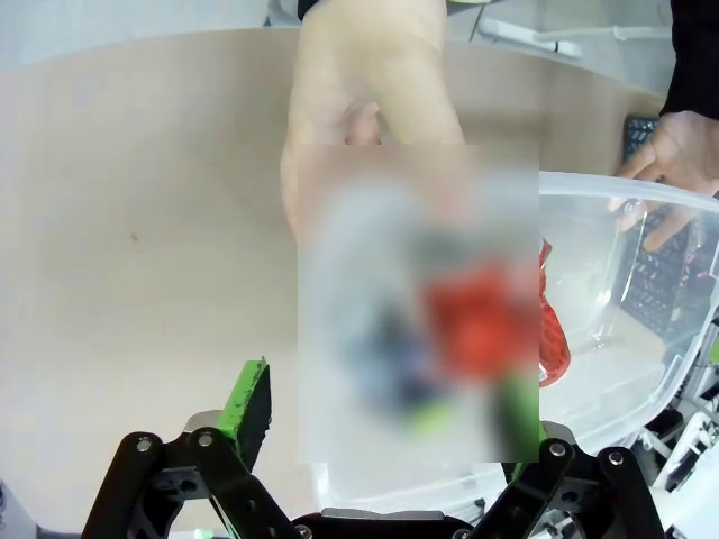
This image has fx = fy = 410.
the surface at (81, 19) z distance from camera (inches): 31
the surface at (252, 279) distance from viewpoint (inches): 14
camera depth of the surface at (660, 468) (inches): 58
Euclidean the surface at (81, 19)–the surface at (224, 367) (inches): 44
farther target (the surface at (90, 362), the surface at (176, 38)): surface at (90, 362)
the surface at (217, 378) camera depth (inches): 15
